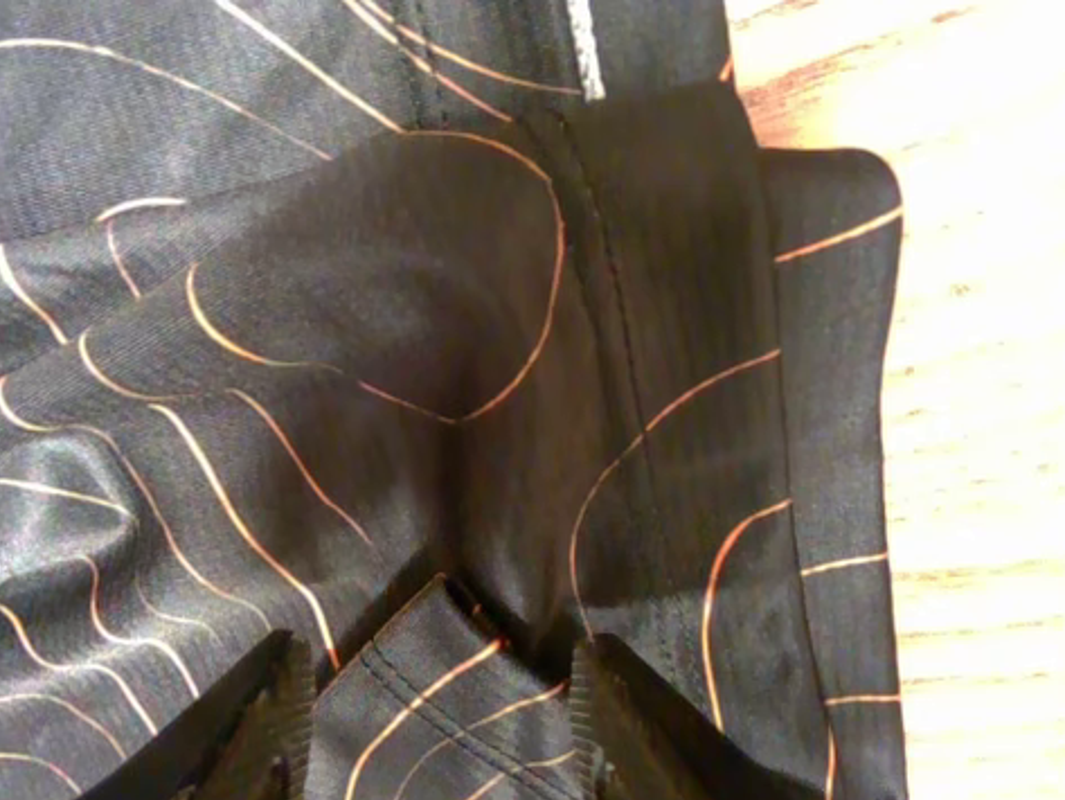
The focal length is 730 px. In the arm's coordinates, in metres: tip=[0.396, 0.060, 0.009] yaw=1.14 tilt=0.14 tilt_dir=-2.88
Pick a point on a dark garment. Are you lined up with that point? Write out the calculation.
Dark garment: at (408, 395)
Where the gripper would land: (448, 601)
Offset right in the picture ≈ -0.007 m
Offset up in the picture ≈ 0.031 m
Picture right, in the arm's axes = (cos(yaw), sin(yaw)) = (cos(1.14), sin(1.14)) = (0.418, 0.909)
Picture up, in the arm's axes = (-sin(yaw), cos(yaw)) = (-0.909, 0.418)
Move = offset right × picture right + offset up × picture up = -0.007 × (0.418, 0.909) + 0.031 × (-0.909, 0.418) = (-0.031, 0.007) m
New position = tip + move = (0.396, 0.060) + (-0.031, 0.007) = (0.365, 0.067) m
Length of the move = √((-0.031)² + 0.007²) = 0.032 m
Lined up (within 0.02 m)? 0.032 ≥ 0.02, so no
